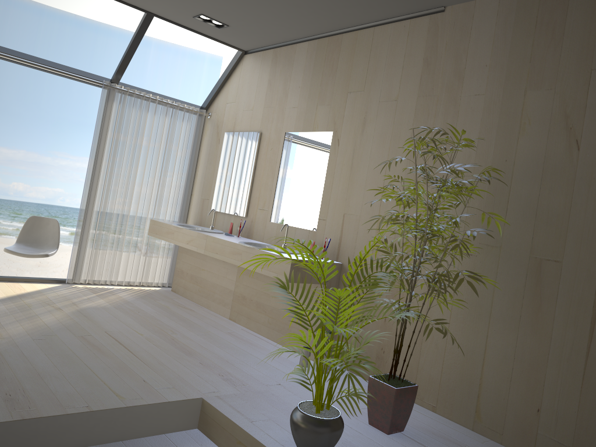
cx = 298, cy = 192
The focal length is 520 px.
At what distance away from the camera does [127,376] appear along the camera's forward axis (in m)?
3.01

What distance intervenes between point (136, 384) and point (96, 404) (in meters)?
0.36

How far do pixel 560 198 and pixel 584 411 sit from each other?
113 cm

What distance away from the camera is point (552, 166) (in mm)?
2975

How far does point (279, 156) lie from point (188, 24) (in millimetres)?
1600

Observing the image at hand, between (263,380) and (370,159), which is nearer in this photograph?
(263,380)

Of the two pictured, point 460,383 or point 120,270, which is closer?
point 460,383

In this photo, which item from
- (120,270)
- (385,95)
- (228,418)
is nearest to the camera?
(228,418)

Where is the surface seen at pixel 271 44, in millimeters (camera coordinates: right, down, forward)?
(-270, -1510, 5254)

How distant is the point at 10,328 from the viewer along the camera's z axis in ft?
11.6

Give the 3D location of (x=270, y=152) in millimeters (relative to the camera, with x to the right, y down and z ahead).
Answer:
(-270, -395, 5036)

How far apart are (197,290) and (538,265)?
11.5 ft

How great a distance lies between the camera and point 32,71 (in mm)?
13976

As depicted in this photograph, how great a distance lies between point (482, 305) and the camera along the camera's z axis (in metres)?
3.17

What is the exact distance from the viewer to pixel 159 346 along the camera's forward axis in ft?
12.1

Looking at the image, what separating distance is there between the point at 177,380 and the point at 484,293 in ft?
6.35

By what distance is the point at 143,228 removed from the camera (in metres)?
5.63

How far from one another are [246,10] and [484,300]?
119 inches

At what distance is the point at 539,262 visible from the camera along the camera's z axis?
2.95 m

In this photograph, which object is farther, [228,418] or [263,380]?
[263,380]

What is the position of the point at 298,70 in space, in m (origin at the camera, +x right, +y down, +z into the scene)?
(0.01, -1.16, 4.89)

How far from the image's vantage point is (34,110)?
1405 centimetres

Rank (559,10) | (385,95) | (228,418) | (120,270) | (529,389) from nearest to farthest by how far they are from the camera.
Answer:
(228,418) → (529,389) → (559,10) → (385,95) → (120,270)
